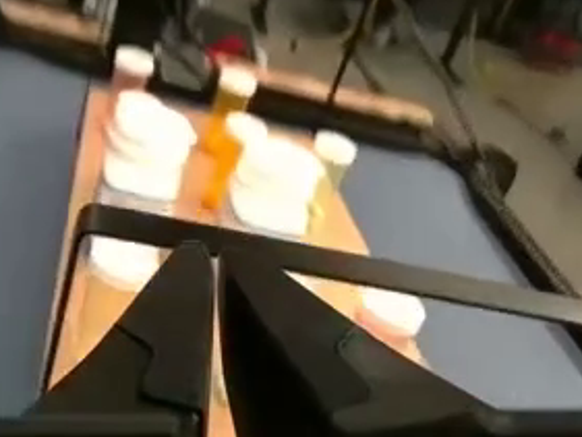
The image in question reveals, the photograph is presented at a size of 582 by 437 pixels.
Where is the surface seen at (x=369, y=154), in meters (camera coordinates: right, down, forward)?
(0.079, -0.068, 0.730)

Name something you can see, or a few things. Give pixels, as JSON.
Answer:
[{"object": "bottles", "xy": [226, 150]}]

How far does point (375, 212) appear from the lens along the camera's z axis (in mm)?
617

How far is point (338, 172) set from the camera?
0.430 m

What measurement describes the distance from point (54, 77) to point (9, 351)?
377 mm

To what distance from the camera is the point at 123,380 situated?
0.207 feet

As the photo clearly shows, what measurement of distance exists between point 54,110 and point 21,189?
14.4 centimetres

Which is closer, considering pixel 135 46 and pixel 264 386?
pixel 264 386

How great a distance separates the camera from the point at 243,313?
3.46 inches

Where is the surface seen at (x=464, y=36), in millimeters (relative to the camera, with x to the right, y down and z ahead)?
(1058, -1141, 4379)

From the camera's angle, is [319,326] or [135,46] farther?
[135,46]

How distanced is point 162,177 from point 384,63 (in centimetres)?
401.0

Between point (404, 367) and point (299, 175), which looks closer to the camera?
point (404, 367)

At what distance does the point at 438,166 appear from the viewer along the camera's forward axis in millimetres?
762

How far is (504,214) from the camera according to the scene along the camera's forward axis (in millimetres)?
675

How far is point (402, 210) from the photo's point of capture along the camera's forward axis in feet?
2.103

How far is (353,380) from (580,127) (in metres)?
4.509

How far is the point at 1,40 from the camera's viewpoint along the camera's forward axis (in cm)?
62.9
